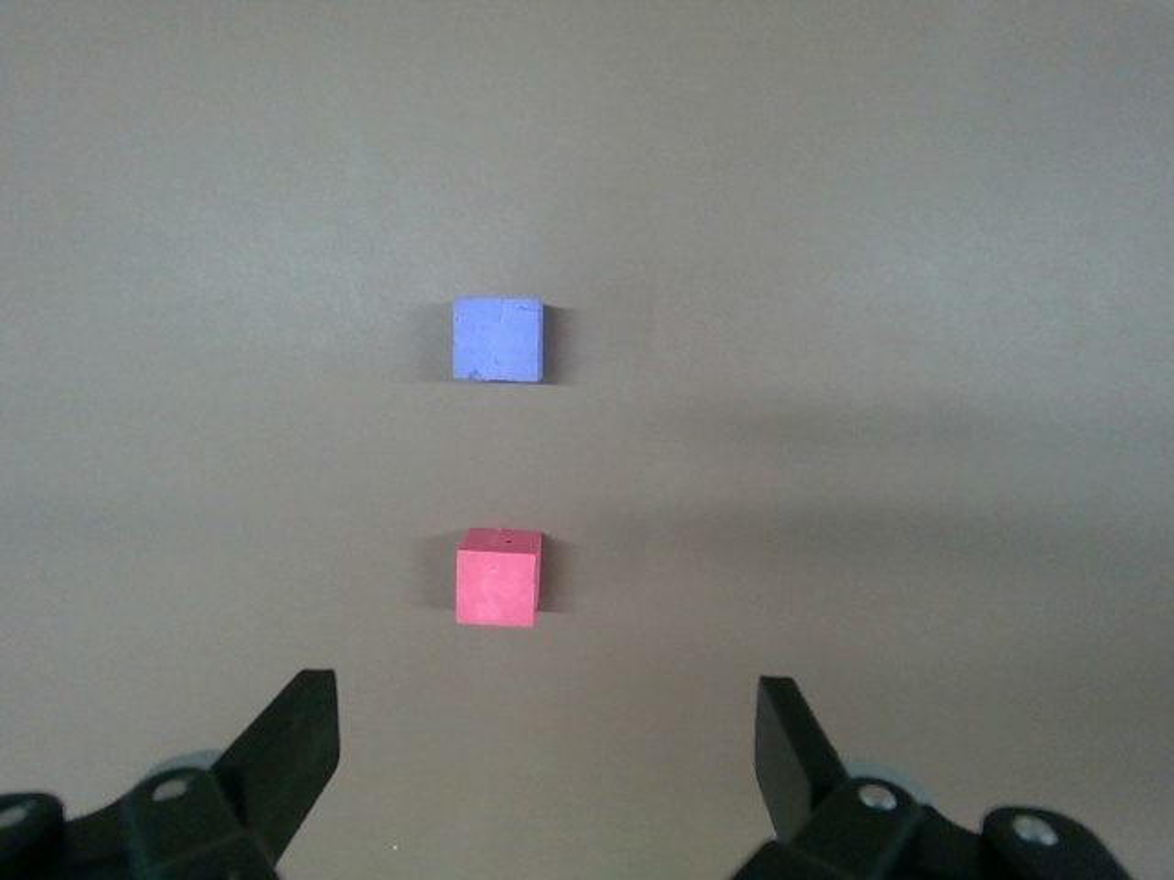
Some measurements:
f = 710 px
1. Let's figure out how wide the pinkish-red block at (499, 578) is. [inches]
The pinkish-red block at (499, 578): about 2.5 in.
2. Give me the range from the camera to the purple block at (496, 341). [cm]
Maybe 51.2 cm.
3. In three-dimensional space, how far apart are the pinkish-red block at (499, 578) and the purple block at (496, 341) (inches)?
About 7.0 in apart.
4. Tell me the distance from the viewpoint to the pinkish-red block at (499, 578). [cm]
53.9 cm from the camera.
